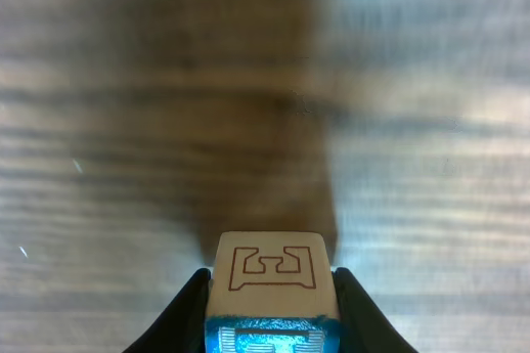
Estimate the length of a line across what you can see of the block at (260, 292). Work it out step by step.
Physical span ≈ 2.9 cm
Edge pixels: (210, 292), (334, 292)
Span in pixels = 334 - 210 = 124 px
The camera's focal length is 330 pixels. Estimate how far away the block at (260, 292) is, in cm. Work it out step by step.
Distance = focal length * physical span / span in pixels = 330 * 2.9 / 124 = 7.7 cm
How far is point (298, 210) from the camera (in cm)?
9.4
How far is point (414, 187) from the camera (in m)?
0.091
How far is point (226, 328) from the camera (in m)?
0.073
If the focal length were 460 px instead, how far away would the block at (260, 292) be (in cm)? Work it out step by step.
Distance = focal length * physical span / span in pixels = 460 * 2.9 / 124 = 10.8 cm
